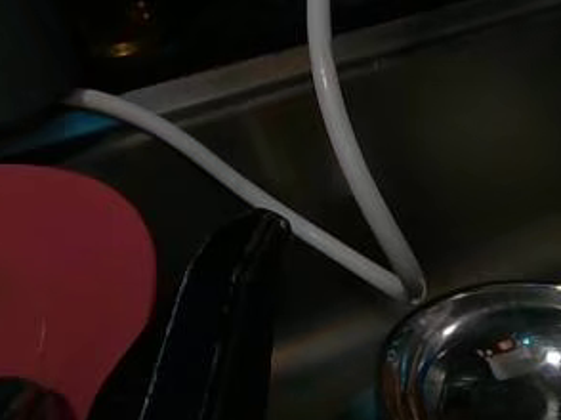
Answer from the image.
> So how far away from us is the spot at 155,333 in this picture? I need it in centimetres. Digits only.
8.7
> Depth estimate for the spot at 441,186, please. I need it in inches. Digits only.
19.0
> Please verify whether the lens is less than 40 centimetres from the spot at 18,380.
Yes.
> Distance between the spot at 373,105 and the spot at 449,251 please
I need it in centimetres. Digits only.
11.2
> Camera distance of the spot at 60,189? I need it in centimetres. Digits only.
26.2
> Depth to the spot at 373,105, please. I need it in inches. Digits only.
18.0
